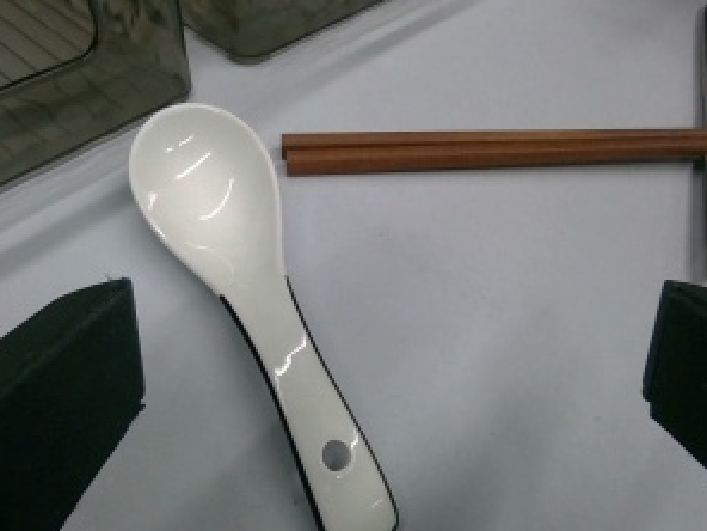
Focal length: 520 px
Out of point 201,367 and point 443,17, closest to the camera is point 201,367.
The distance between the lens and point 48,1 is 0.236 m.
The spoon at 251,290 sits 0.137 m from the camera.
The depth of point 701,297 is 0.074 m.
Point 142,237 sits 0.160 m from the camera.
The distance from the camera to point 598,266 comes out to 0.170 m.
Going straight from point 201,367 to the spoon at 251,290 covers 0.024 m.
